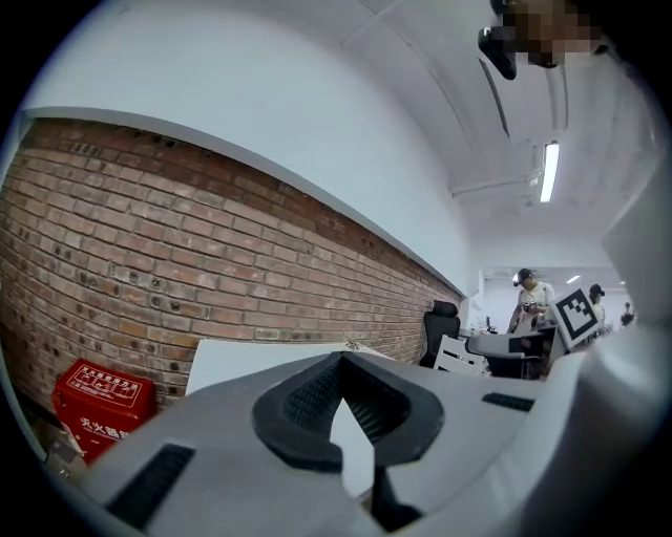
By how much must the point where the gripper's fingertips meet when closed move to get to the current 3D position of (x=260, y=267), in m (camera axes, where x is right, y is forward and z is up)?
(-0.314, 0.487, 0.061)

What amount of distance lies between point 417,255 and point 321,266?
2.569ft

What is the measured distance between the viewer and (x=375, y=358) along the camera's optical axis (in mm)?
93

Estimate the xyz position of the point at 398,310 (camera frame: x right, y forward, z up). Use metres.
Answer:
(0.486, 1.195, -0.329)

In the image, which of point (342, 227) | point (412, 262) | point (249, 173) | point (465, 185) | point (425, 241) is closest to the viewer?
point (249, 173)

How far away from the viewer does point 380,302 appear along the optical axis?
1050mm

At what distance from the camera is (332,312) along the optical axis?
808 mm

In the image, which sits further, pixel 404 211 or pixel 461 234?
pixel 461 234

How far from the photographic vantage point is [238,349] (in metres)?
0.474

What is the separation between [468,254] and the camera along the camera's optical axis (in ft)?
8.640

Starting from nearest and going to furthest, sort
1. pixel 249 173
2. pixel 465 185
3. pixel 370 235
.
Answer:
pixel 249 173 → pixel 370 235 → pixel 465 185

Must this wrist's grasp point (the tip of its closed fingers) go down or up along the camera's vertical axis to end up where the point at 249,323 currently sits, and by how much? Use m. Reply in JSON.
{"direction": "down", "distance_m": 0.160}

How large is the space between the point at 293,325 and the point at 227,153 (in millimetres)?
753

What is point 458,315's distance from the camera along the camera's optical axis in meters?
2.702

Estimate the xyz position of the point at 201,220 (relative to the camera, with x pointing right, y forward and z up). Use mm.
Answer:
(-493, 455, 178)

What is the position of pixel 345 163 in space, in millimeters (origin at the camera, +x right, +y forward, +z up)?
(41, 685, 521)

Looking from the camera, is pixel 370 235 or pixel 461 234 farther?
pixel 461 234

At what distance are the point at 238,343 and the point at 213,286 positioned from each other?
23.6cm

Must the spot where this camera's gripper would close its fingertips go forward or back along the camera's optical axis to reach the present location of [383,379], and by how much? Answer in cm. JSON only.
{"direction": "back", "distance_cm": 4.2}

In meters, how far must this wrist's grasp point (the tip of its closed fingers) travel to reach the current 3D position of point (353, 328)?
0.845

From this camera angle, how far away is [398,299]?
119.1cm

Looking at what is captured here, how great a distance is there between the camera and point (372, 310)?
100.0cm

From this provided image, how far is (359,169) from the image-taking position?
74.1 cm

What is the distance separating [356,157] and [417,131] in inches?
54.70

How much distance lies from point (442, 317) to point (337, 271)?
140.5 centimetres

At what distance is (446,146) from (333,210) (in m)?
2.166

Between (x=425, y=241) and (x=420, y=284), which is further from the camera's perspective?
(x=420, y=284)
